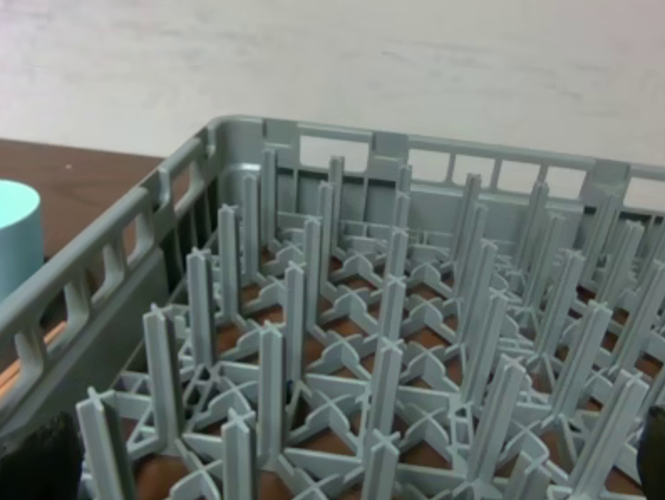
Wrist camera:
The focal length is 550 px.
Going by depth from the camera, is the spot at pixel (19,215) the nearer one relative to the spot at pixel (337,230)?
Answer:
Yes.
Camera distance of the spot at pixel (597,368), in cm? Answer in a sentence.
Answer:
Looking through the camera, the spot at pixel (597,368) is about 35.3 centimetres away.
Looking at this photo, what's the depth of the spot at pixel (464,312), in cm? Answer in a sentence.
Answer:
The z-distance from the camera to the spot at pixel (464,312) is 35.3 centimetres.
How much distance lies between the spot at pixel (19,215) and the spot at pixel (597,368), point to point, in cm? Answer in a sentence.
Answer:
The segment joining the spot at pixel (19,215) and the spot at pixel (597,368) has a length of 38.8 centimetres.
